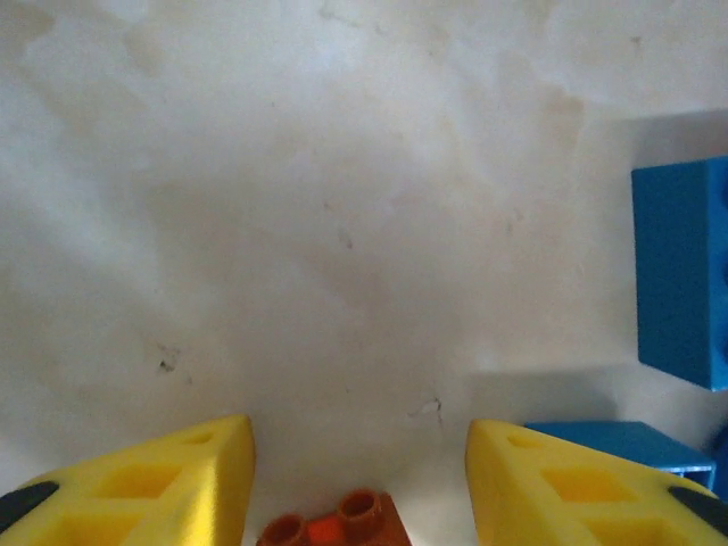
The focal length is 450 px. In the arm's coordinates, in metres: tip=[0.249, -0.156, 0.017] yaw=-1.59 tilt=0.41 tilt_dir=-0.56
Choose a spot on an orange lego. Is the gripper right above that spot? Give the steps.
Orange lego: pixel (365, 518)
Where the gripper would land: (354, 428)
Error right in the image ~ -0.001 m
Error up in the image ~ -0.011 m
Image right, in the arm's axes = (cos(yaw), sin(yaw)) = (cos(-1.59), sin(-1.59)) = (-0.019, -1.000)
Image up, in the arm's axes = (-sin(yaw), cos(yaw)) = (1.000, -0.019)
Move = error right * image right + error up * image up = -0.001 * (-0.019, -1.000) + (-0.011) * (1.000, -0.019) = (-0.011, 0.001) m
Target = tip + move = (0.249, -0.156) + (-0.011, 0.001) = (0.238, -0.155) m
Length of the move = sqrt((-0.011)**2 + 0.001**2) = 0.011 m
Lined up (within 0.02 m)? 0.011 < 0.02, so yes
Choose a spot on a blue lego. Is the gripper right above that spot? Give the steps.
Blue lego: pixel (633, 440)
Where the gripper would land: (354, 428)
Error right in the image ~ 0.061 m
Error up in the image ~ -0.003 m
Image right, in the arm's axes = (cos(yaw), sin(yaw)) = (cos(-1.59), sin(-1.59)) = (-0.019, -1.000)
Image up, in the arm's axes = (-sin(yaw), cos(yaw)) = (1.000, -0.019)
Move = error right * image right + error up * image up = 0.061 * (-0.019, -1.000) + (-0.003) * (1.000, -0.019) = (-0.004, -0.061) m
Target = tip + move = (0.249, -0.156) + (-0.004, -0.061) = (0.245, -0.217) m
Length of the move = sqrt((-0.004)**2 + (-0.061)**2) = 0.061 m
Lined up (within 0.02 m)? 0.061 >= 0.02, so no
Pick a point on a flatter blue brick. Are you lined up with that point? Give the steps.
Flatter blue brick: pixel (678, 199)
Where the gripper would land: (354, 428)
Error right in the image ~ 0.066 m
Error up in the image ~ 0.051 m
Image right, in the arm's axes = (cos(yaw), sin(yaw)) = (cos(-1.59), sin(-1.59)) = (-0.019, -1.000)
Image up, in the arm's axes = (-sin(yaw), cos(yaw)) = (1.000, -0.019)
Move = error right * image right + error up * image up = 0.066 * (-0.019, -1.000) + 0.051 * (1.000, -0.019) = (0.050, -0.067) m
Target = tip + move = (0.249, -0.156) + (0.050, -0.067) = (0.299, -0.223) m
Length of the move = sqrt(0.050**2 + (-0.067)**2) = 0.084 m
Lined up (within 0.02 m)? 0.084 >= 0.02, so no
